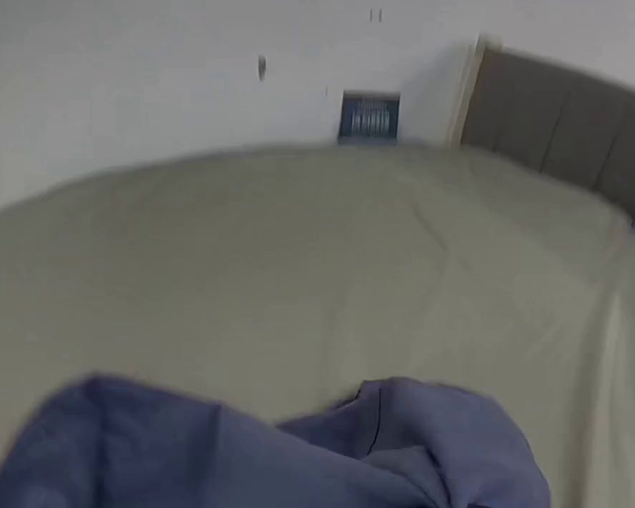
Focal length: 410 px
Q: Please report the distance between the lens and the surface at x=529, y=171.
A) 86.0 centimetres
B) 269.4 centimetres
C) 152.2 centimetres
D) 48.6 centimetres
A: A)
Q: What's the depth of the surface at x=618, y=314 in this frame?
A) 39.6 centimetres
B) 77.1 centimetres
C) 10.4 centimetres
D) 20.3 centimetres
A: A)
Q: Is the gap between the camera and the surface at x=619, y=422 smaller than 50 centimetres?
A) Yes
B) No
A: A)
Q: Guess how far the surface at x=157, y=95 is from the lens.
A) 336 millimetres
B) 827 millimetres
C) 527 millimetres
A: B)
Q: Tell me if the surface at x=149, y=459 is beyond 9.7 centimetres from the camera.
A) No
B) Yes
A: B)
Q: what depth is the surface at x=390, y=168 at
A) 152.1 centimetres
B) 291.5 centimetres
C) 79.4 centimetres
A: C)
